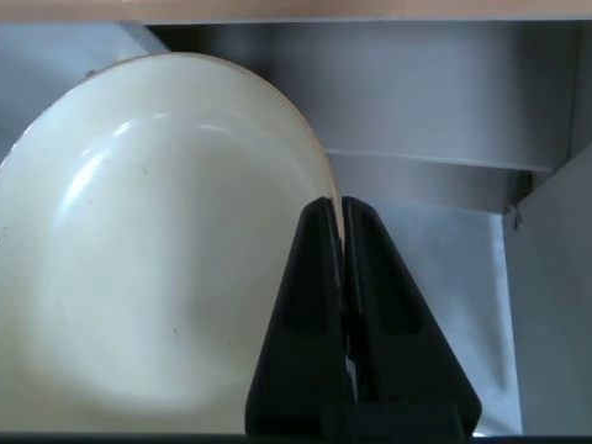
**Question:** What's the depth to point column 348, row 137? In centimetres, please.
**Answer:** around 55.3 cm

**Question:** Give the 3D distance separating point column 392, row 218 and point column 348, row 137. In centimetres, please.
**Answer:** around 41.5 cm

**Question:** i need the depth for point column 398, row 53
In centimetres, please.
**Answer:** around 53.3 cm

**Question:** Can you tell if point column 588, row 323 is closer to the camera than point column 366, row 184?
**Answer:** yes

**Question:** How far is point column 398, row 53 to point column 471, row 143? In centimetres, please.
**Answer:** around 15.5 cm

